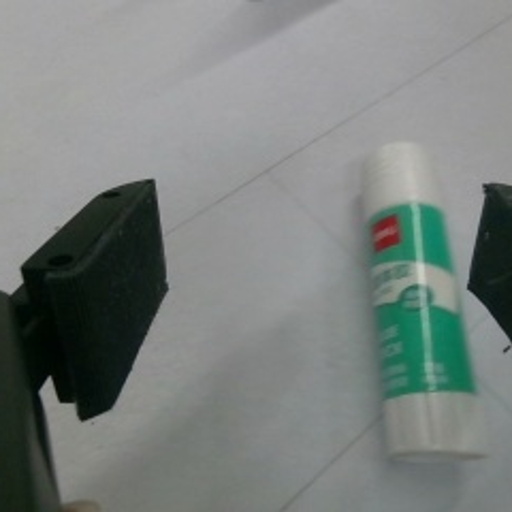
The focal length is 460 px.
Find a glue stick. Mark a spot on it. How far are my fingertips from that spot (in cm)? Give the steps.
Where the fingertips would meet: at (308, 236), depth ≈ 10.8 cm
Glue stick: at (417, 310), depth ≈ 12.6 cm
Forward = object depth − fingertip depth = 12.6 − 10.8 = 1.8 cm
Right of the fingertips ≈ 3.0 cm
Down from the fingertips ≈ 1.9 cm
Total distance = √(forward² + right² + down²) = √(1.8² + 3.0² + 1.9²) = 4.0 cm
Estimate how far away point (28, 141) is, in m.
0.19
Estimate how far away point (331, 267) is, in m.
0.16
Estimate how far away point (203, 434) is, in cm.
13.4
